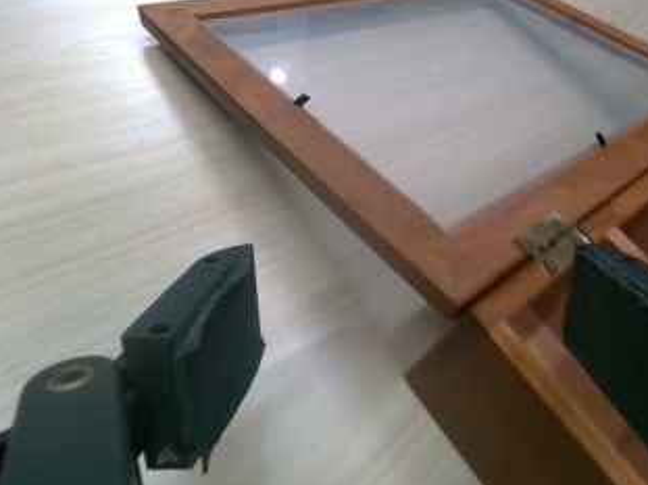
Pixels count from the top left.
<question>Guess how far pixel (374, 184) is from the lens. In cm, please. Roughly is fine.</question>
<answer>14 cm</answer>
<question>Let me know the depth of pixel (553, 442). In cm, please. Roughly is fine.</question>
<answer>10 cm</answer>
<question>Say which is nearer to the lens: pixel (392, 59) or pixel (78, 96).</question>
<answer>pixel (78, 96)</answer>
